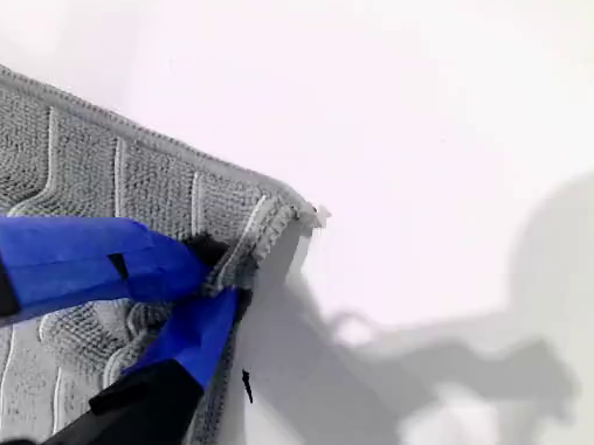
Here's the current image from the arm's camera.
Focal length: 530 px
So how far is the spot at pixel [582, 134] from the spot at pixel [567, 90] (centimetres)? It comes to 0.9 centimetres.
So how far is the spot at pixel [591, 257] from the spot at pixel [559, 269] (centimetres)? It comes to 0.6 centimetres.
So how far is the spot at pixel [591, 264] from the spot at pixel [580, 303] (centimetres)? It comes to 0.8 centimetres.
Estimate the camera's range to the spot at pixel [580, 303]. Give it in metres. I'd say 0.110 metres.
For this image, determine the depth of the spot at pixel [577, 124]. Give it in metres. 0.105 metres from the camera.
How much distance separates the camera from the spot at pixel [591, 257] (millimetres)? Somewhere near 108 millimetres.
